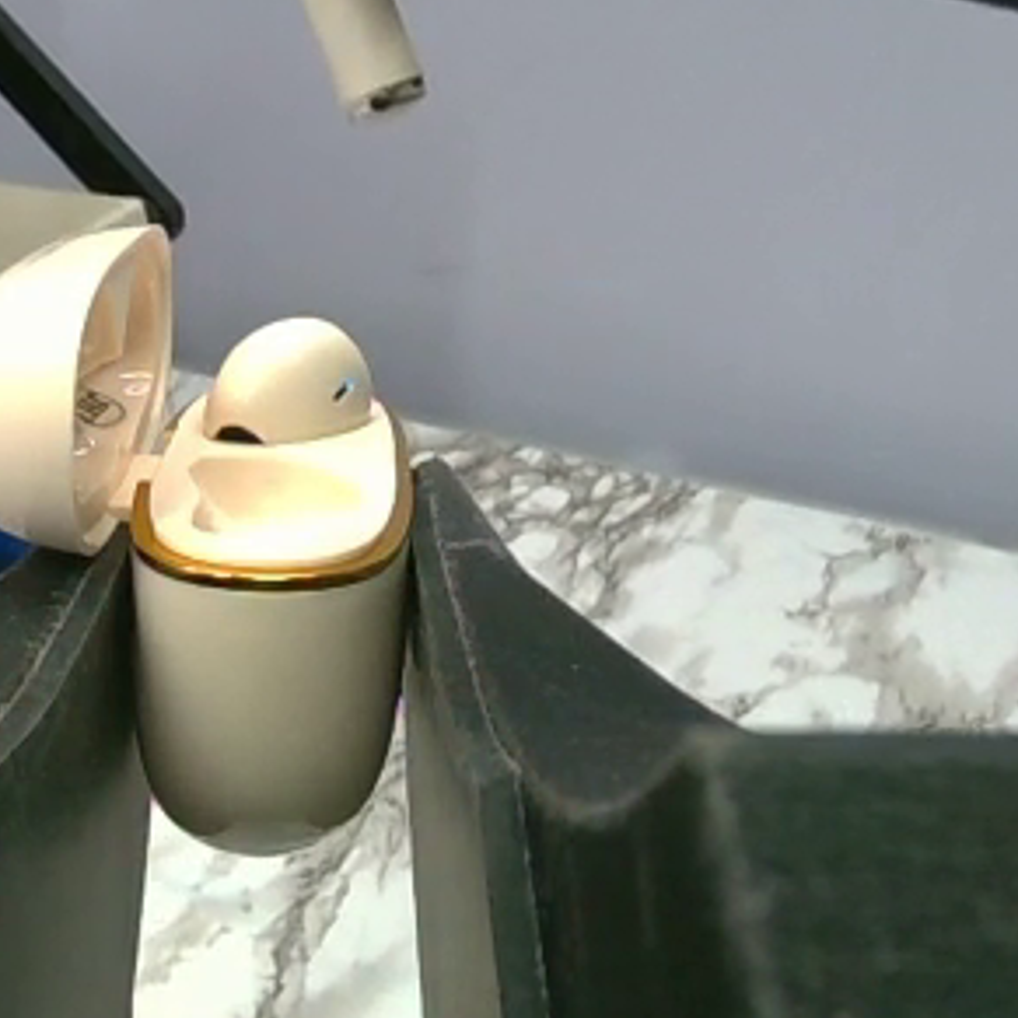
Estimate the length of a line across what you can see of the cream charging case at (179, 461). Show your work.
Physical size ≈ 5.0 cm
Edge pixels: (45, 254), (381, 770)
Apparent size = √((381 - 45)² + (770 - 254)²) = 616 px
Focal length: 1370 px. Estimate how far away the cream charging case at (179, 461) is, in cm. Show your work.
Distance from the camera = focal length · physical size / apparent size = 1370 · 5.0 / 616 = 11.1 cm
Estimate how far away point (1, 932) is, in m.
0.072
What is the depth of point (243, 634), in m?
0.102
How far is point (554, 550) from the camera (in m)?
0.701
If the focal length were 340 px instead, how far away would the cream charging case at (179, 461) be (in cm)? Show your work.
Distance from the camera = focal length · physical size / apparent size = 340 · 5.0 / 616 = 2.8 cm
